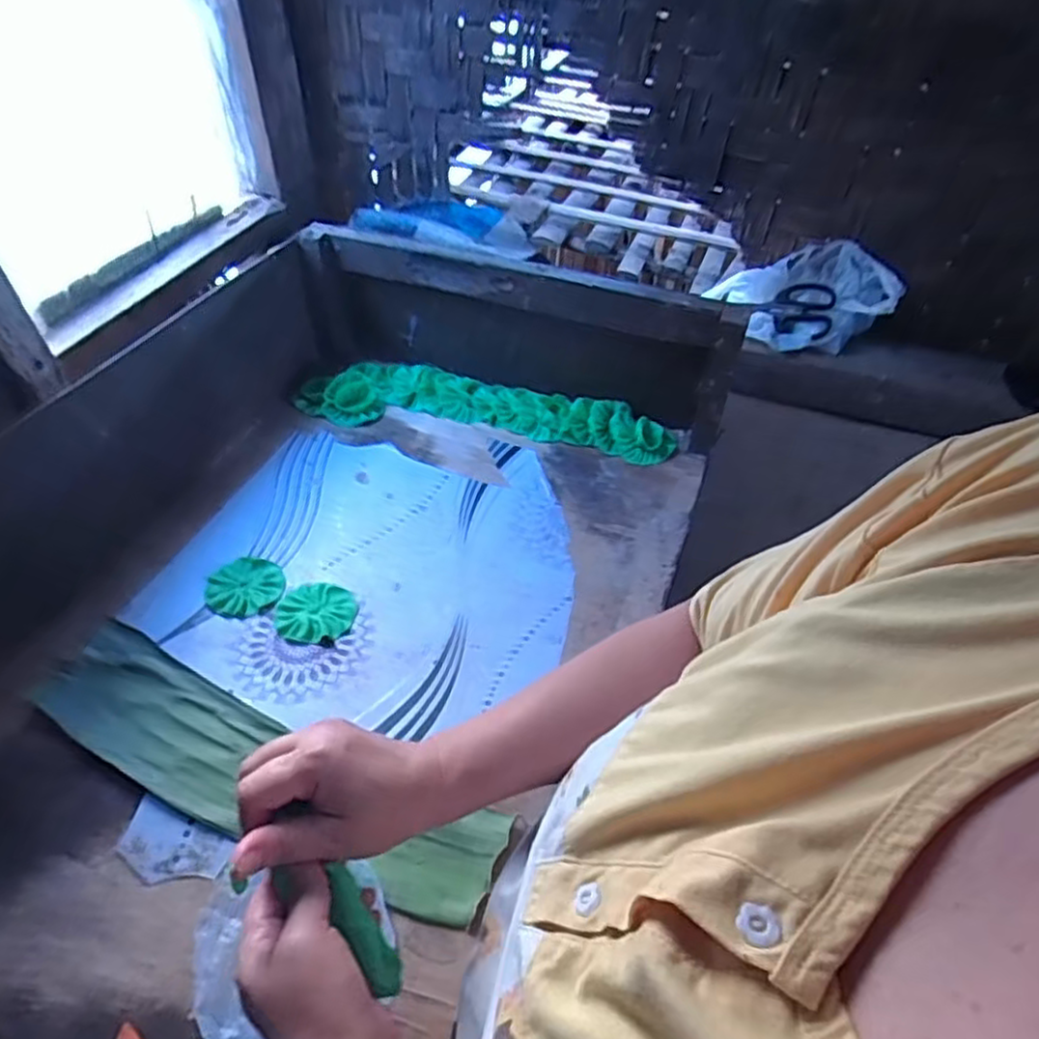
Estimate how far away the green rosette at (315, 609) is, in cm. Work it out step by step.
Edges: (273, 612), (358, 612)
True size ≈ 8.3 cm
Size in the image = 358 − 273 = 85 px
Focal length ≈ 710 px
Depth = focal length × true size ÷ size in the image = 710 × 8.3 ÷ 85 = 69.3 cm
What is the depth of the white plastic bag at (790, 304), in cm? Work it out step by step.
Edges: (702, 297), (904, 287)
True size ≈ 24.6 cm
Size in the image = √((904 − 702)² + (297 − 287)²) = 202 px
Depth = focal length × true size ÷ size in the image = 710 × 24.6 ÷ 202 = 86.5 cm
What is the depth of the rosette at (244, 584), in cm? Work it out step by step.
Edges: (205, 588), (285, 588)
True size ≈ 8.1 cm
Size in the image = 285 − 205 = 80 px
Depth = focal length × true size ÷ size in the image = 710 × 8.1 ÷ 80 = 71.9 cm
